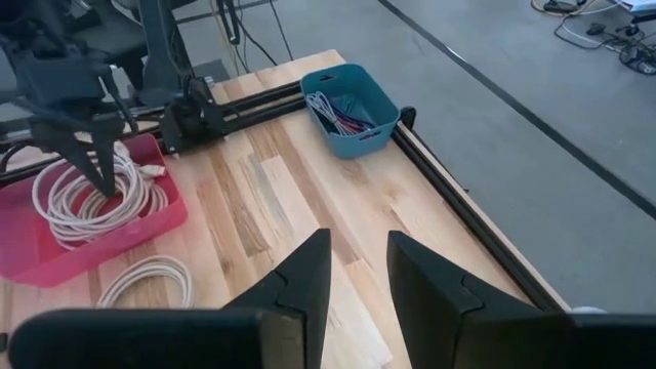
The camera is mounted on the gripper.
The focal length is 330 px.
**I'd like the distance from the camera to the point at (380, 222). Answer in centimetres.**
58.9 cm

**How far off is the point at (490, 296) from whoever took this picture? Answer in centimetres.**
6.4 cm

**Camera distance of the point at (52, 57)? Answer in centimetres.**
31.6 cm

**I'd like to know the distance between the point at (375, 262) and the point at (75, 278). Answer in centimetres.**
48.3 cm

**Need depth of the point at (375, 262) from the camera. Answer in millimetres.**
545 mm

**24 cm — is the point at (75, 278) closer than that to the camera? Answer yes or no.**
no

